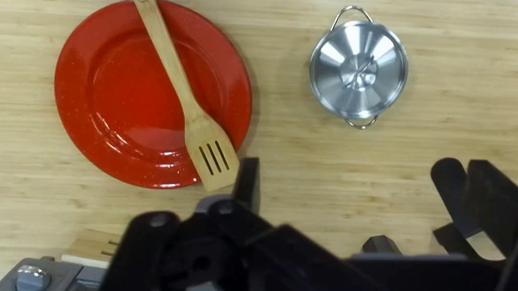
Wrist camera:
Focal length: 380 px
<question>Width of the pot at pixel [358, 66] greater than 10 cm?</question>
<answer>Yes</answer>
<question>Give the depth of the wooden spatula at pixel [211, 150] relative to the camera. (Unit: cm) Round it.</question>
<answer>Approx. 52 cm</answer>
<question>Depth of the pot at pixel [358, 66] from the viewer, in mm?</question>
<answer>Approx. 467 mm</answer>
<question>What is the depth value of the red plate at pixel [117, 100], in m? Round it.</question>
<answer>Approx. 0.52 m</answer>
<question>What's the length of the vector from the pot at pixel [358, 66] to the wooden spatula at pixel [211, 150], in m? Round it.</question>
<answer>Approx. 0.23 m</answer>
